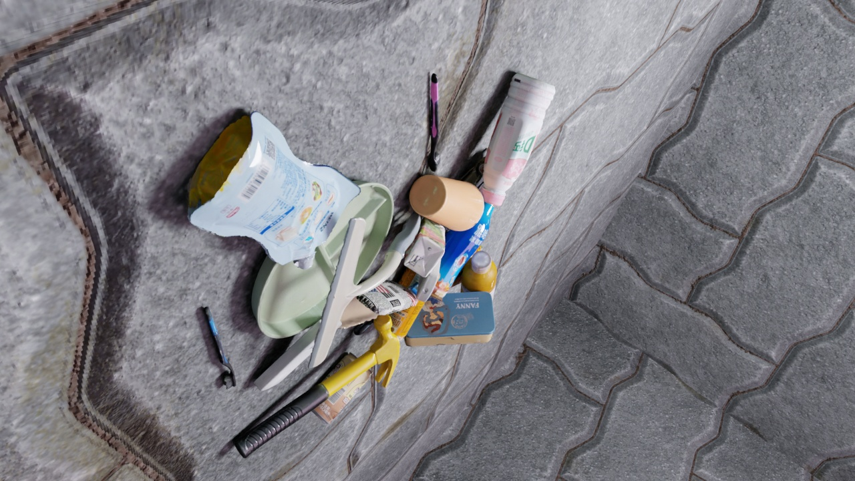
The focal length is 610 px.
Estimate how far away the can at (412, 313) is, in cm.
106.6
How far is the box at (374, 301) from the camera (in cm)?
91.9
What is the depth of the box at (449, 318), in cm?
115.0
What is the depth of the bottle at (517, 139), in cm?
93.3
